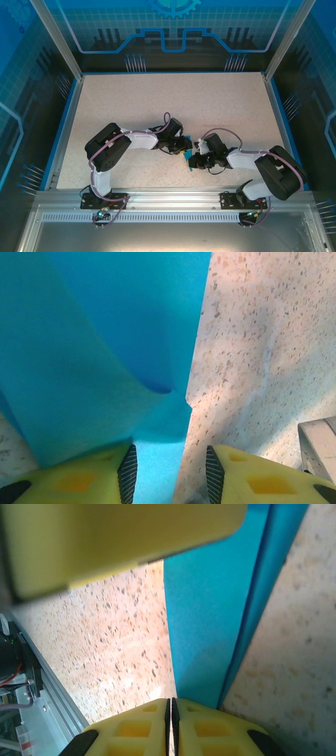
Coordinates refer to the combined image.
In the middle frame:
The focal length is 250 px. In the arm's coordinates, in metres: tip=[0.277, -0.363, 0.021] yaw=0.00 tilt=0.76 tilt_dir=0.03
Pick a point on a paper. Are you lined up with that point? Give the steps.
Paper: pixel (102, 325)
Where the gripper would land if lowered vertically: (157, 444)
Gap right in the picture ≈ -0.017 m
Gap up in the picture ≈ 0.052 m
Picture right, in the arm's axes = (cos(yaw), sin(yaw)) = (cos(0.00), sin(0.00)) = (1.000, 0.000)
Picture up, in the arm's axes = (-sin(yaw), cos(yaw)) = (0.000, 1.000)
Move = gap right * picture right + gap up * picture up = -0.017 * (1.000, 0.000) + 0.052 * (0.000, 1.000) = (-0.017, 0.052) m
Target = tip + move = (0.277, -0.363) + (-0.017, 0.052) = (0.260, -0.311) m
Distance to move = sqrt((-0.017)^2 + 0.052^2) = 0.055 m
Lined up (within 0.02 m)? 0.055 >= 0.02, so no
